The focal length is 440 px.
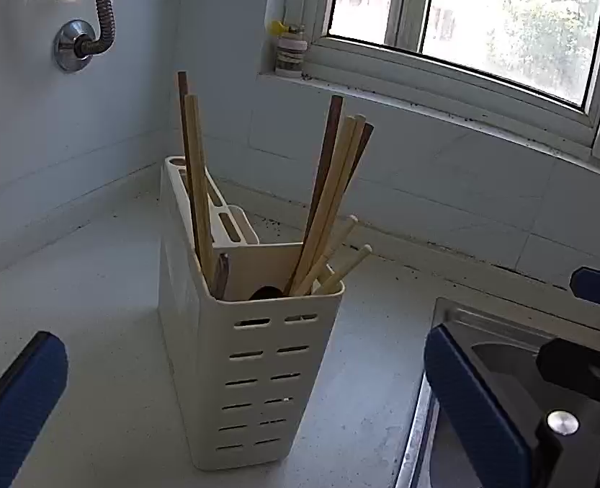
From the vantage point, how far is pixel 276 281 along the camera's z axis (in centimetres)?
28.8

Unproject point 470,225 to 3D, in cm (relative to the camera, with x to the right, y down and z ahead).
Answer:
(24.2, -2.3, 59.6)

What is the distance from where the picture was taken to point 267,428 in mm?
288

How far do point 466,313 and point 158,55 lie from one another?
22.45 inches

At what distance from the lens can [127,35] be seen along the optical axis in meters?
0.519

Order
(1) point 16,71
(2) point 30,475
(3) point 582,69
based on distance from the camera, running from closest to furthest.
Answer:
1. (2) point 30,475
2. (1) point 16,71
3. (3) point 582,69

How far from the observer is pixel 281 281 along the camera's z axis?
0.289 metres

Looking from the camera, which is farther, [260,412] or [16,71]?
[16,71]

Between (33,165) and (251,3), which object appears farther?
(251,3)

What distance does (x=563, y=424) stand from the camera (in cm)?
7.1

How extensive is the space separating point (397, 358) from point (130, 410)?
10.74 inches

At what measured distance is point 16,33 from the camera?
0.353 metres

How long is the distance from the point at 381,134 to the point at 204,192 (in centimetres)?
40.1

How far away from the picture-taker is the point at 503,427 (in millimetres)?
77

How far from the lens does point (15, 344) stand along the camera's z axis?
0.352 meters

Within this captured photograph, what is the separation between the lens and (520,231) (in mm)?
574

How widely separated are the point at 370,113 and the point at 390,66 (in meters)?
0.096

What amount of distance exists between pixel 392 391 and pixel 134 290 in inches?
11.67

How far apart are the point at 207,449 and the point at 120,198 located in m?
0.457

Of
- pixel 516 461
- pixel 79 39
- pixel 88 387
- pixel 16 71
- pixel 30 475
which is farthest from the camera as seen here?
pixel 79 39

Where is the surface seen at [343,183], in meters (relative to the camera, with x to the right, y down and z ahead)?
(0.026, -0.035, 0.260)

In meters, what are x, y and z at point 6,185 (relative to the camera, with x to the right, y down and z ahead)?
(-0.331, -0.062, 0.419)

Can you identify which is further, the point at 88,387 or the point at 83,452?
the point at 88,387
